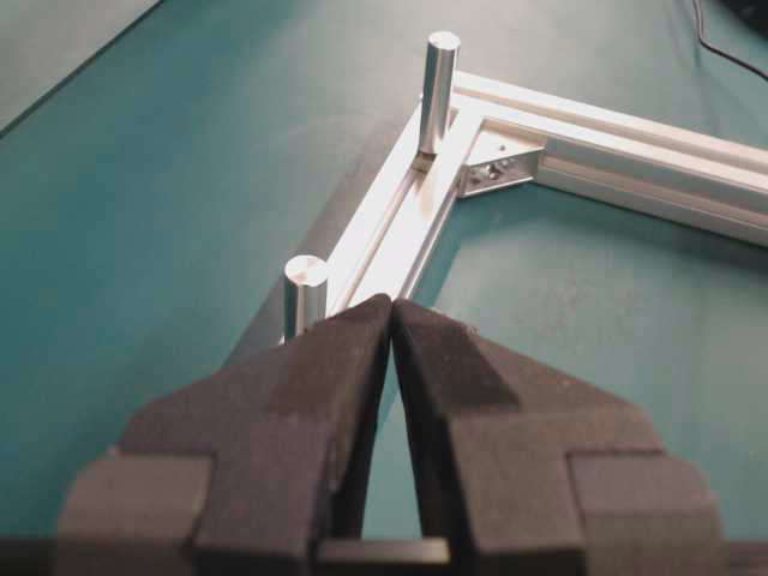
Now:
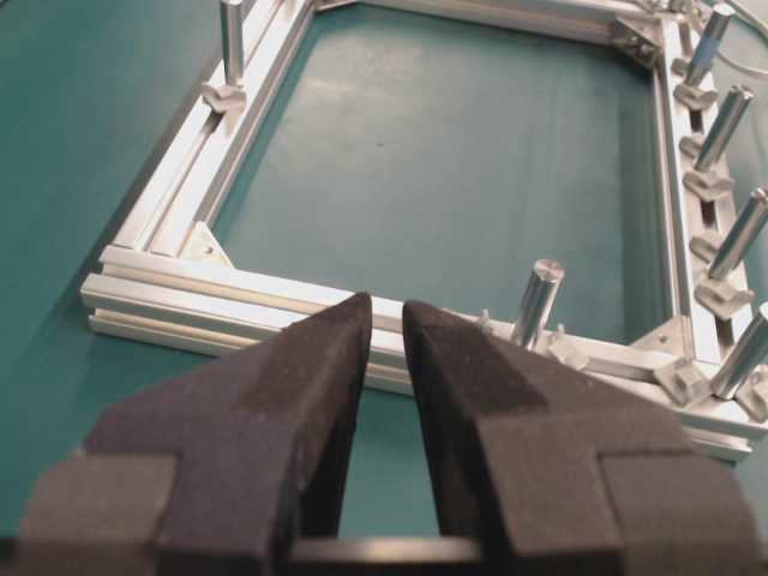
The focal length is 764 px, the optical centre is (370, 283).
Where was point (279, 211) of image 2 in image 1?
out of view
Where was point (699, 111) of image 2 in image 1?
out of view
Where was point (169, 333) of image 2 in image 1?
out of view
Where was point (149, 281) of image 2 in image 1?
out of view
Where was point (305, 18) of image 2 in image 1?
[439, 218]
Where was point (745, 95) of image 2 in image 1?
out of view
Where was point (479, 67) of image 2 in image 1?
[727, 329]
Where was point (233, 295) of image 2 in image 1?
out of view
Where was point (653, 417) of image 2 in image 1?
on the gripper
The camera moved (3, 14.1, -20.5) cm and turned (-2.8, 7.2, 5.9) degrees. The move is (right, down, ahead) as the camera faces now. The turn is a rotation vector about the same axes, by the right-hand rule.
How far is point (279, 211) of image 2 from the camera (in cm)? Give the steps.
In image 1: out of view, so can't triangulate
Estimated depth ≈ 42.2 cm
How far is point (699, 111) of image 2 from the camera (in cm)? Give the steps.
In image 1: out of view, so can't triangulate
Estimated depth ≈ 48.2 cm
